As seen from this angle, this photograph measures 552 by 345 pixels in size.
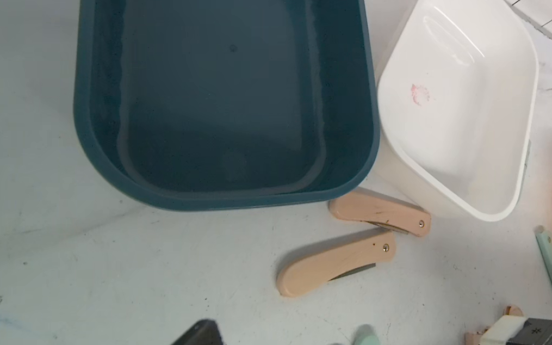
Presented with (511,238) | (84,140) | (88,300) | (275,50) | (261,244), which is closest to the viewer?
(84,140)

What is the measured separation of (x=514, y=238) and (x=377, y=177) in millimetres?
188

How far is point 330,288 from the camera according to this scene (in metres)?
0.285

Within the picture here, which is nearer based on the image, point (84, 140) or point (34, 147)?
point (84, 140)

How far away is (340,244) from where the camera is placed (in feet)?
0.945

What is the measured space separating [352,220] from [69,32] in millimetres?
218

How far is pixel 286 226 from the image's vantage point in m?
0.283

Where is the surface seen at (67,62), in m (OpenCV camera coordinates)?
(-0.118, -0.064, 0.263)

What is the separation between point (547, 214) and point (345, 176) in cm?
31.5

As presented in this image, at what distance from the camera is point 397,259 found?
30.7 centimetres

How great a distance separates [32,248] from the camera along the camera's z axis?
9.50 inches

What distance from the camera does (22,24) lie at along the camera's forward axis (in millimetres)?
259

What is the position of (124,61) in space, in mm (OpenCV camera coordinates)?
(-91, -68, 267)

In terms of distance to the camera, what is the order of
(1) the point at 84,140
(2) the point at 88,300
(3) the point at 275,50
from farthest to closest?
1. (3) the point at 275,50
2. (2) the point at 88,300
3. (1) the point at 84,140

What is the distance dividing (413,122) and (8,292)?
0.295m

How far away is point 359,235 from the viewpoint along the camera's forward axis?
29.9 centimetres

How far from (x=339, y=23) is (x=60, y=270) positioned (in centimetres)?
22.7

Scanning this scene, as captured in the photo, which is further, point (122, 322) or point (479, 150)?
point (479, 150)

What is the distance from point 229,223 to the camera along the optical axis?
0.273 meters

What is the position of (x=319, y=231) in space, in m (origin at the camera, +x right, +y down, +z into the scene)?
(0.035, 0.042, 0.291)

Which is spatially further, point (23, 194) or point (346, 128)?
point (346, 128)

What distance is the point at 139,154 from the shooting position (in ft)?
0.852

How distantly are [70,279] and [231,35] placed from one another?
0.567 feet
